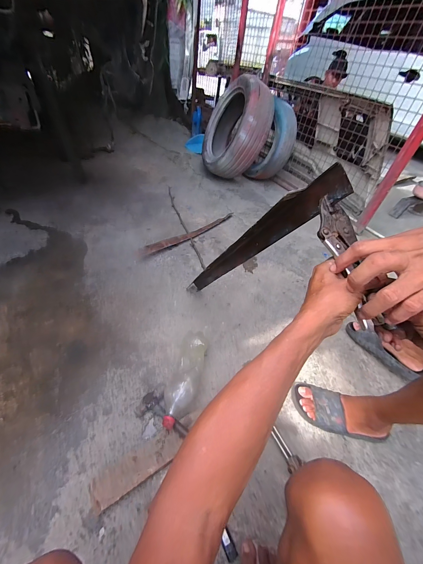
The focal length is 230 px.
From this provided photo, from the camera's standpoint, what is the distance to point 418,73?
1.07m

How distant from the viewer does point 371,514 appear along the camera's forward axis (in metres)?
0.25

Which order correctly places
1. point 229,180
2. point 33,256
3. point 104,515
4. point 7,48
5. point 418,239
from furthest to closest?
point 229,180 > point 33,256 > point 7,48 > point 104,515 > point 418,239

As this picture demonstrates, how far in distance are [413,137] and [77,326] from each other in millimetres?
1747

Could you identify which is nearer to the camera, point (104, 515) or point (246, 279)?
point (104, 515)

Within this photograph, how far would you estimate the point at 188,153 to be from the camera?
227.9 centimetres

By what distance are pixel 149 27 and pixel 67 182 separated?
3.260 ft

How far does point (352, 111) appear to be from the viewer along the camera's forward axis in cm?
136.8

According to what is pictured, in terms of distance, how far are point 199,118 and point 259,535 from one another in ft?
9.42

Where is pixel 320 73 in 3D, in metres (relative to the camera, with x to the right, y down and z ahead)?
(0.701, -1.343, 1.500)

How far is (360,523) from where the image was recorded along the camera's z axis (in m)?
0.25

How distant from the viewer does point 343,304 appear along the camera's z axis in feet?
0.96

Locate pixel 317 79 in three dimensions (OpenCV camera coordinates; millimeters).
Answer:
(691, -1316, 1516)

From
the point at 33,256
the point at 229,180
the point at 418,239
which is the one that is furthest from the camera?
the point at 229,180

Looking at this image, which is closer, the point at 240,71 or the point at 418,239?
the point at 418,239

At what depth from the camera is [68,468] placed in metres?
0.56

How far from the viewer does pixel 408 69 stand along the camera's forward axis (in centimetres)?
109.7

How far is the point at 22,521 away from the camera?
494 millimetres

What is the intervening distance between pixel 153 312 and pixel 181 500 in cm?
75.4

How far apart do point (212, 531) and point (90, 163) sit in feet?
7.63

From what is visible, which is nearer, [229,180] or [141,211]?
[141,211]

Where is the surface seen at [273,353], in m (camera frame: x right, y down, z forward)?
(0.075, 0.086, 0.280)

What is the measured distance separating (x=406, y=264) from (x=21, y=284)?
47.46 inches
